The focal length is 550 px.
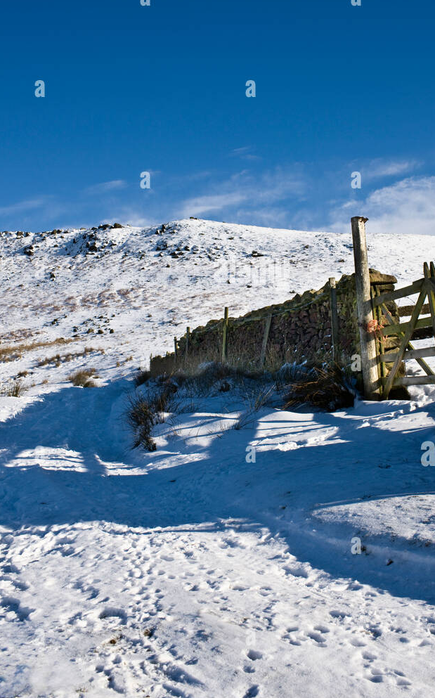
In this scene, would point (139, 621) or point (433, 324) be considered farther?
point (433, 324)

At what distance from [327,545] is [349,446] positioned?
7.88 ft

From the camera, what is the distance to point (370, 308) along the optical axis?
9.19 meters

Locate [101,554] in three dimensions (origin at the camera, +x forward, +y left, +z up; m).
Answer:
(4.53, 0.90, -1.60)

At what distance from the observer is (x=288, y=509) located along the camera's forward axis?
16.2 ft

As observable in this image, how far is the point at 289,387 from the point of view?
996 cm

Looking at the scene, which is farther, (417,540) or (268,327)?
(268,327)

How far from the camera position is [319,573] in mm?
3753

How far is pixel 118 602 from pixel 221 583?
648mm

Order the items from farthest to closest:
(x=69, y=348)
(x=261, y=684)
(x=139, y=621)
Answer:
(x=69, y=348) → (x=139, y=621) → (x=261, y=684)

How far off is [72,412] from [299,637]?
12036 millimetres

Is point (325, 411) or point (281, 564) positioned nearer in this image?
point (281, 564)

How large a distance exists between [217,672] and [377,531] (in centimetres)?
182

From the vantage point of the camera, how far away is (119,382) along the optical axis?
69.5 feet

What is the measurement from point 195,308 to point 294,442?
32.5 m

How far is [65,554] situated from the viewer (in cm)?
463

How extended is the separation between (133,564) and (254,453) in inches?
108

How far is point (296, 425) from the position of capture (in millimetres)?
7780

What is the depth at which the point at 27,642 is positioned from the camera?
9.91 ft

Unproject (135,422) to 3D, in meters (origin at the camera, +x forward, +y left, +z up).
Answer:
(10.10, 1.46, -1.31)

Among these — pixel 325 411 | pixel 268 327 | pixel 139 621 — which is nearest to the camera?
pixel 139 621

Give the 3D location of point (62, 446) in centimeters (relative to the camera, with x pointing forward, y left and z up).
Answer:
(981, 266, -166)

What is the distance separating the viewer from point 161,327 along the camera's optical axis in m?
36.2
